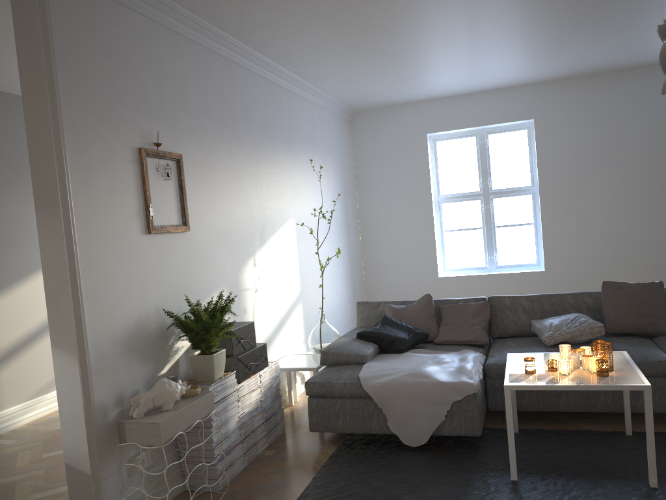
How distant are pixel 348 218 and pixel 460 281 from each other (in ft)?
4.99

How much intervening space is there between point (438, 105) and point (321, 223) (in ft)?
7.16

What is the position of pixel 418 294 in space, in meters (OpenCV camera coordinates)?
(1.04, 0.43, 7.03)

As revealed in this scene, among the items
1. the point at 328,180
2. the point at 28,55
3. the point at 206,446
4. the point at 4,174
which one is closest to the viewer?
the point at 28,55

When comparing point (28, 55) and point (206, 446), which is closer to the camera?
point (28, 55)

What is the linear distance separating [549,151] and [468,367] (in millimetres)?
3778

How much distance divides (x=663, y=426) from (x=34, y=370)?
4812 mm

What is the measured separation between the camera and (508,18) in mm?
4200

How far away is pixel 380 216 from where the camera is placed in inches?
279

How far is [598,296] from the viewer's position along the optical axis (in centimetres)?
431

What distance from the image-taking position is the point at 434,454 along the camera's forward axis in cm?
341

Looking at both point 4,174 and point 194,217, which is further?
point 4,174

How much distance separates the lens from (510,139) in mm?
6793

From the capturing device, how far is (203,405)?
2.99 m

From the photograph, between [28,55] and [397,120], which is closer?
[28,55]

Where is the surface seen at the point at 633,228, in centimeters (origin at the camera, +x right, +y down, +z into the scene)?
(325, -33, 623)

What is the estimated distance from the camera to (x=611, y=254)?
20.7ft

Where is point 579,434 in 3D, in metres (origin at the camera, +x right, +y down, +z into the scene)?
(1.49, 1.06, 3.50)

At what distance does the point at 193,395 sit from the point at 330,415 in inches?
39.1

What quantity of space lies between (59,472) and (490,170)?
540 centimetres

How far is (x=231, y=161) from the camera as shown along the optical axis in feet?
13.5

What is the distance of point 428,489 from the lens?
2958mm

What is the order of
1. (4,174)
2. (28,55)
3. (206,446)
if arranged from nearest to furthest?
(28,55)
(206,446)
(4,174)
